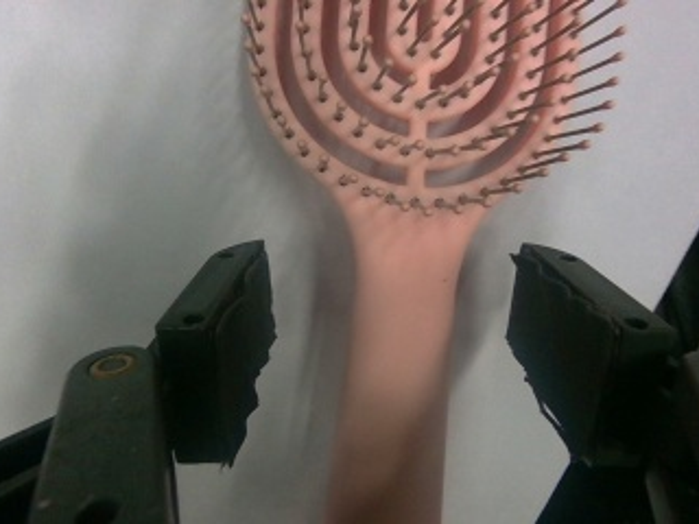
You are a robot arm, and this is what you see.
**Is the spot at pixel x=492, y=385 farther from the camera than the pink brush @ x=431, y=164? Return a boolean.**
true

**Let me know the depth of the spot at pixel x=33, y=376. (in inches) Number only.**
4.7

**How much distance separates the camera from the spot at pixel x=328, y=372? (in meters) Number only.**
0.123

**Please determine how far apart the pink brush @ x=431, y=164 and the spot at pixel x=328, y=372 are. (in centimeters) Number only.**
5.9

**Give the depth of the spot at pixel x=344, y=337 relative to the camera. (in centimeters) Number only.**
12.2

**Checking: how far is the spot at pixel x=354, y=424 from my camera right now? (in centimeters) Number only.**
8.7

